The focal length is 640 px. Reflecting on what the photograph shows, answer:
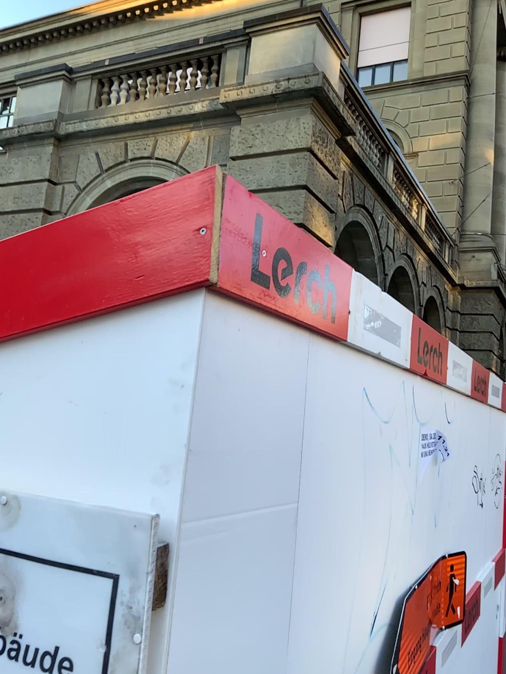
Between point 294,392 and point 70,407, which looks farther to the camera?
point 294,392

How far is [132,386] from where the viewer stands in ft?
2.69

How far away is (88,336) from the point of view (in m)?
0.86

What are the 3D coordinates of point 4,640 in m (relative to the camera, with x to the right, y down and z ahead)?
(-0.30, 0.37, 0.80)

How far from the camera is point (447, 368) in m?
2.16

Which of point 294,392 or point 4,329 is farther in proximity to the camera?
point 294,392

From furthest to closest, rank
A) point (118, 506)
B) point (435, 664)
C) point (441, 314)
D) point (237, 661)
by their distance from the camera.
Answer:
point (435, 664)
point (441, 314)
point (237, 661)
point (118, 506)

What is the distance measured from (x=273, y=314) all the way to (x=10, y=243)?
1.30 ft

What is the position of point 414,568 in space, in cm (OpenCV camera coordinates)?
(46, 66, 183)

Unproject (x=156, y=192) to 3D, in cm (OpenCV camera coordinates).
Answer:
(-13, -19, 84)

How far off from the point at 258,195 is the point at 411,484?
0.89 meters

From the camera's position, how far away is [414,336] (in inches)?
68.7

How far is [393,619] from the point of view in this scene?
162cm

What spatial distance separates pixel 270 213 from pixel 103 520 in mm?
472

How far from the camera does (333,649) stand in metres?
1.25

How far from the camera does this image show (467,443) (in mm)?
2520

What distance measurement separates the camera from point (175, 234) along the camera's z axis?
80cm

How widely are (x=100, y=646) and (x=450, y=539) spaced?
1.88 m

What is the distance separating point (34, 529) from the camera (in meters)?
0.79

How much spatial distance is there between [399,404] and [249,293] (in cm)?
90

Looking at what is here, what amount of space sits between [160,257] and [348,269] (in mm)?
544

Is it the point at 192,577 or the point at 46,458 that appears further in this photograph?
the point at 46,458

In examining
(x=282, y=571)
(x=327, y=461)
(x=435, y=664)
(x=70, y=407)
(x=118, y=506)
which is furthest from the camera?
(x=435, y=664)
